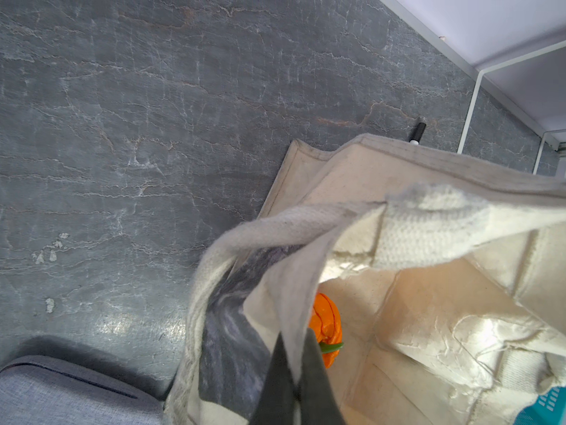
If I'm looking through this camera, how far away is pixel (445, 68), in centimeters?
~41.2 centimeters

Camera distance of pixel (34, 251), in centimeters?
~24.4 centimeters

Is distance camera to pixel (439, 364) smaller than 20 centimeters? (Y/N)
N

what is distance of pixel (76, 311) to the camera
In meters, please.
~0.262 meters

